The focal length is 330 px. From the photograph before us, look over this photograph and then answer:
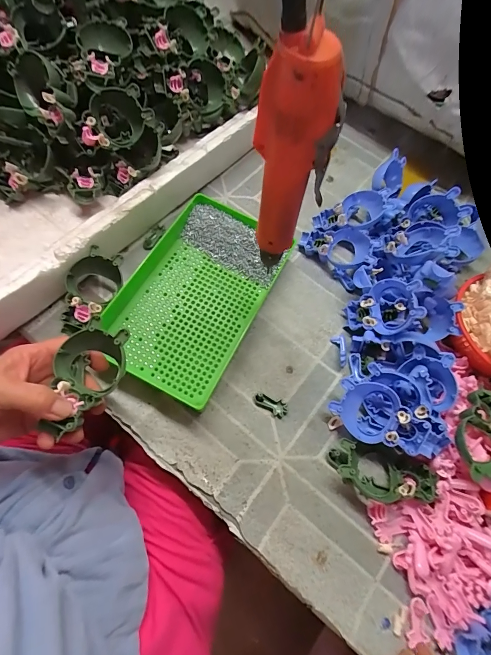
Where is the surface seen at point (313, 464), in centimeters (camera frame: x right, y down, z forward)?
(7.3, 14.6, 34.8)

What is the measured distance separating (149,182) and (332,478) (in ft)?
1.323

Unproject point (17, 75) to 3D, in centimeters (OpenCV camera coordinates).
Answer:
(-25.8, -28.4, 36.8)

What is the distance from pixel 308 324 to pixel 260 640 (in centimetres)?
86.4

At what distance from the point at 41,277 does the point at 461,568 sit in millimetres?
509

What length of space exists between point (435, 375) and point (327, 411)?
0.126 metres

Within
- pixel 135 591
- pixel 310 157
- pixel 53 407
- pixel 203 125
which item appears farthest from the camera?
pixel 203 125

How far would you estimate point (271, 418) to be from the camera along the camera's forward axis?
0.363 meters

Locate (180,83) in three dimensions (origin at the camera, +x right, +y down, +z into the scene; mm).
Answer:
(-86, -320, 428)

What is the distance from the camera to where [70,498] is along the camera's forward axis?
30.2 centimetres

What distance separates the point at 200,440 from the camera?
13.67 inches

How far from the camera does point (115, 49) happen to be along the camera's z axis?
1.340 ft

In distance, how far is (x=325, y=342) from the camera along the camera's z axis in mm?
400

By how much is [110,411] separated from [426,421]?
321 millimetres

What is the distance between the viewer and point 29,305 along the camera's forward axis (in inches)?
13.98

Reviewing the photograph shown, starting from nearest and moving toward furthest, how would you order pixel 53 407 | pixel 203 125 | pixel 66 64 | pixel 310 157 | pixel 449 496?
pixel 310 157 → pixel 53 407 → pixel 449 496 → pixel 66 64 → pixel 203 125

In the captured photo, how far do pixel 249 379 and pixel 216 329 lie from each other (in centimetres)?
7.0

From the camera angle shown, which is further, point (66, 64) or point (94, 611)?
point (66, 64)

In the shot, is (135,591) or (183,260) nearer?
(135,591)

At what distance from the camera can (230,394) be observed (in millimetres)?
369

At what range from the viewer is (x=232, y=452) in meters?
0.345

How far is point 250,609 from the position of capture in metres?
0.839

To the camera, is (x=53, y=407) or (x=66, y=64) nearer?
(x=53, y=407)
